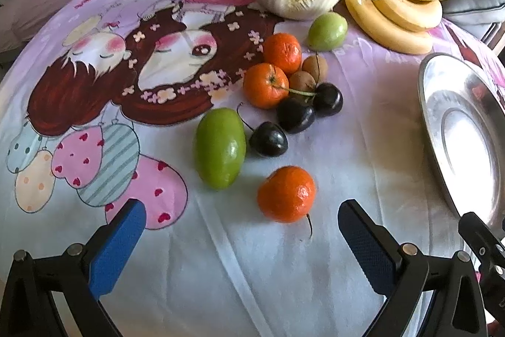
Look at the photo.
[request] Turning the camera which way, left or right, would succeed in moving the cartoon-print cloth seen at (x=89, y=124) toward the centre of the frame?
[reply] Left.
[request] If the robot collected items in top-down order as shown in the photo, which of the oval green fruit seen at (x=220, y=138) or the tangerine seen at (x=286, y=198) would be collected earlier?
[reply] The oval green fruit.
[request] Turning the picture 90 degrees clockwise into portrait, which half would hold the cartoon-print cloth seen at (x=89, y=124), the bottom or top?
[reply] Top.
